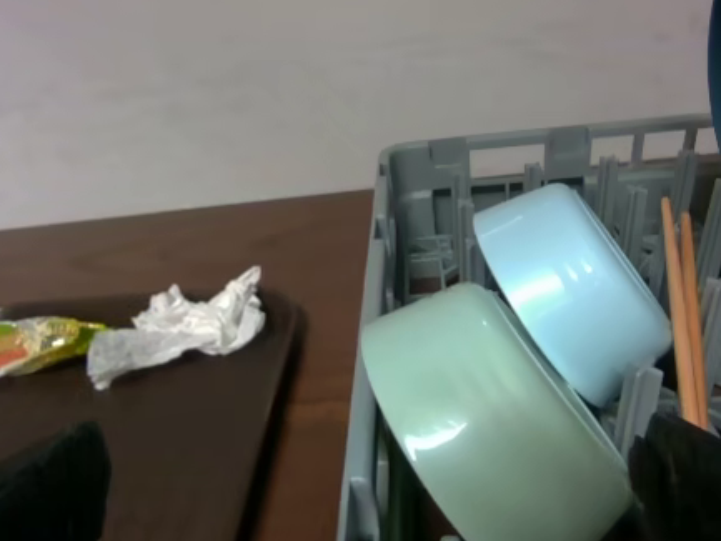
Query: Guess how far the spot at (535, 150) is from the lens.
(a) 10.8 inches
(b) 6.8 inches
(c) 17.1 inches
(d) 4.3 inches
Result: c
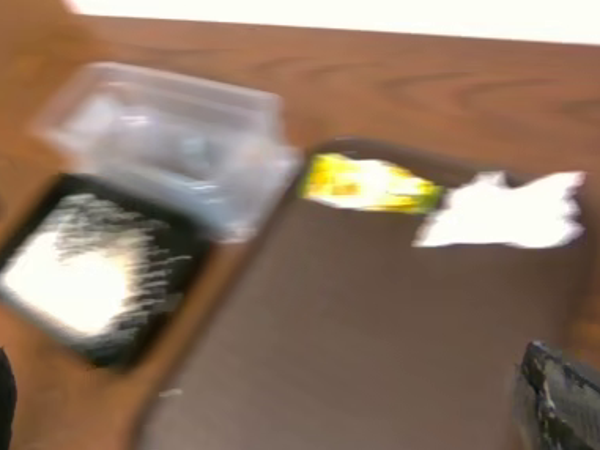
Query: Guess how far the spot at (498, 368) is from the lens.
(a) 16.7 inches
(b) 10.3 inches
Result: a
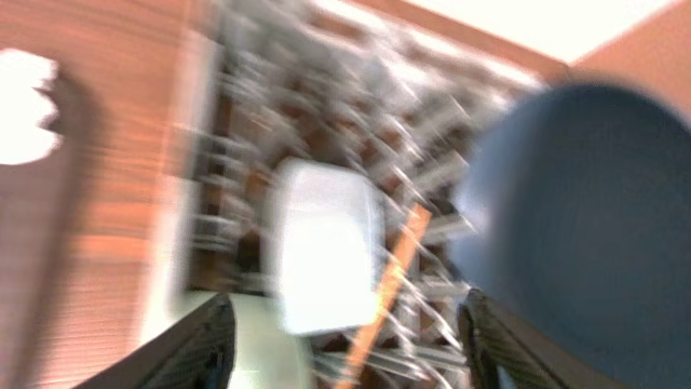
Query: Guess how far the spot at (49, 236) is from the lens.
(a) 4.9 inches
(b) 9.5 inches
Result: b
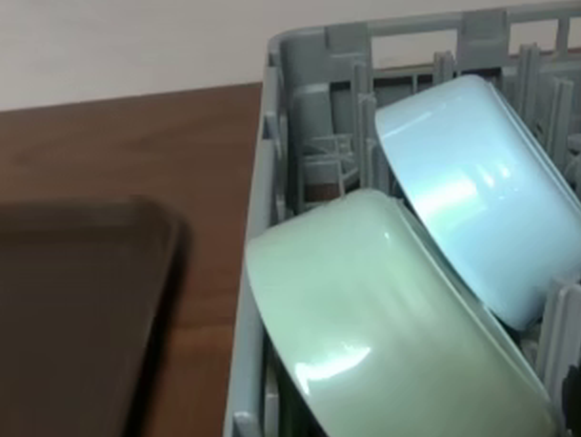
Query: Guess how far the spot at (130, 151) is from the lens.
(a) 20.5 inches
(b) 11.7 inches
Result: a
